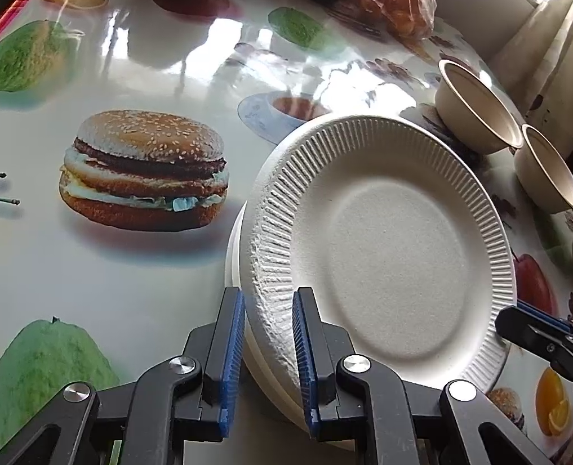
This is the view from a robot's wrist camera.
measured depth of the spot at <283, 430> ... 142 millimetres
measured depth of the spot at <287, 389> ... 124 millimetres
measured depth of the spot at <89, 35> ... 205 millimetres
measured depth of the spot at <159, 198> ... 173 millimetres
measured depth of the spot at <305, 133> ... 161 millimetres
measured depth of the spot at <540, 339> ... 146 millimetres
